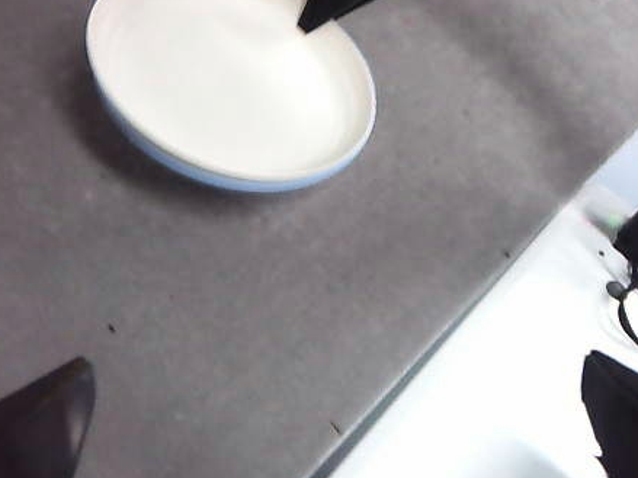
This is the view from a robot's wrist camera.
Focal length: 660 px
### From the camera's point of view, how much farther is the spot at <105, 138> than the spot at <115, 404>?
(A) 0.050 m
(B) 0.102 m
B

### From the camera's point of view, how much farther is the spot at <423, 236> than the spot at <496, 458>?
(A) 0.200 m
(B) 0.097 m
B

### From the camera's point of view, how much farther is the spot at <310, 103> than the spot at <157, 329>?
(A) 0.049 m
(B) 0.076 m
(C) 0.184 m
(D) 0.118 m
D

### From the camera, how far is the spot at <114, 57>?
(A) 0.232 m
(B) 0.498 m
B

